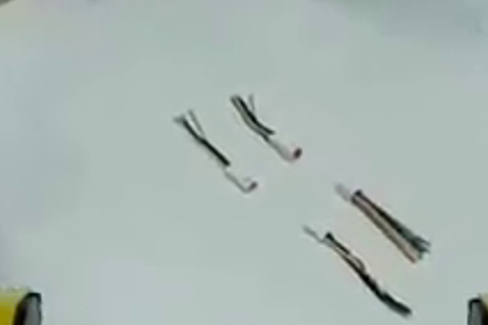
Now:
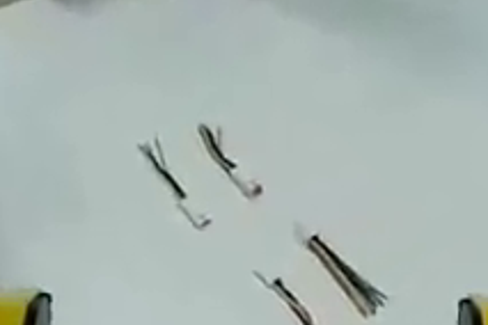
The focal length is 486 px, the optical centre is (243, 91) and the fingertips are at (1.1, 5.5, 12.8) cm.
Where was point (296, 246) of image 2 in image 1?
[340, 201]
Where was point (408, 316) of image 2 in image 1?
[449, 263]
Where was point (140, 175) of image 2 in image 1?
[180, 145]
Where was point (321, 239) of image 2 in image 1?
[364, 194]
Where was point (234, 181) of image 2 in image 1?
[273, 147]
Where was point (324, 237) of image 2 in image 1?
[365, 192]
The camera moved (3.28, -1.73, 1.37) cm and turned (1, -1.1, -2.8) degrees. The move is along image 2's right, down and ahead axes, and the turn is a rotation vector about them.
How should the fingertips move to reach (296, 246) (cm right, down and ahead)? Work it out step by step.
In image 1: (340, 201)
Lens distortion: small
Without the rotation = (340, 201) rotated by (-1, 1.1, 2.8) degrees = (344, 215)
Parallax in x = 344 - 296 = 48 px
Pixels from centre = 344 - 243 = 101 px
Depth = (focal length × move right - pixels from centre × move ahead) / parallax = (486 × 3.28 - 101 × 1.37) / 48 = (1594.08 - 138.37) / 48 = 1455.71 / 48 = 30.3 cm
Right of the camera ≈ 3.5 cm
Down from the camera ≈ 10.0 cm
From the fingertips = (right, down, depth) - fingertips = (3.5, 10.0, 30.3) - (1.1, 5.5, 12.8) = (2.4, 4.5, 17.5) cm
Between the fingers? no
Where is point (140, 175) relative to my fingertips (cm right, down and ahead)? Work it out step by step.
In image 1: (180, 145)
Lens distortion: small
Without the rotation = (180, 145) rotated by (-1, 1.1, 2.8) degrees = (187, 151)
Parallax in x = 187 - 140 = 47 px
Pixels from centre = 187 - 243 = -56 px
Depth = (focal length × move right - pixels from centre × move ahead) / parallax = (486 × 3.28 - (-56) × 1.37) / 47 = (1594.08 - (-76.72)) / 47 = 1670.8 / 47 = 35.5 cm
Right of the camera ≈ -7.7 cm
Down from the camera ≈ 6.3 cm
From the fingertips = (right, down, depth) - fingertips = (-7.7, 6.3, 35.5) - (1.1, 5.5, 12.8) = (-8.8, 0.8, 22.7) cm
Between the fingers? no
